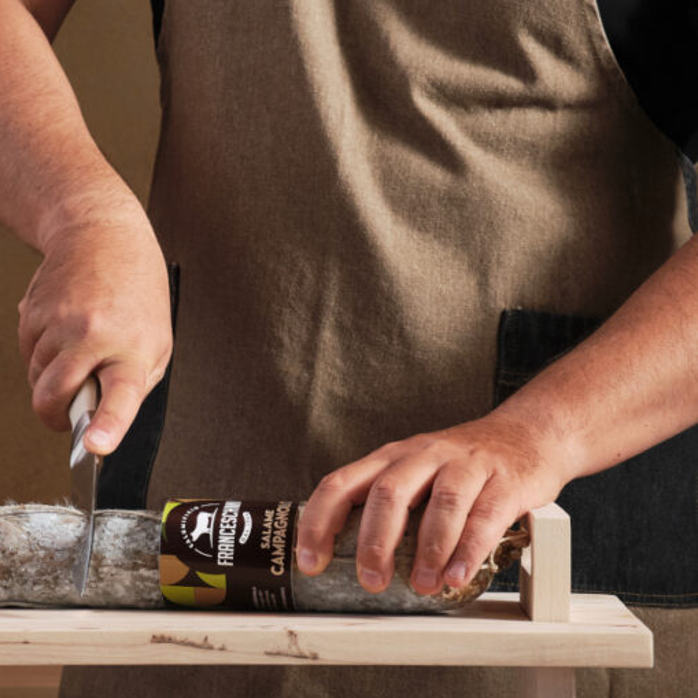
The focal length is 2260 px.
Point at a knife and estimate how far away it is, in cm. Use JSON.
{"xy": [85, 468], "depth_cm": 137.2}
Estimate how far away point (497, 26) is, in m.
1.688
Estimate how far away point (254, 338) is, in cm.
172.8
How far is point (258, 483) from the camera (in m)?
1.714
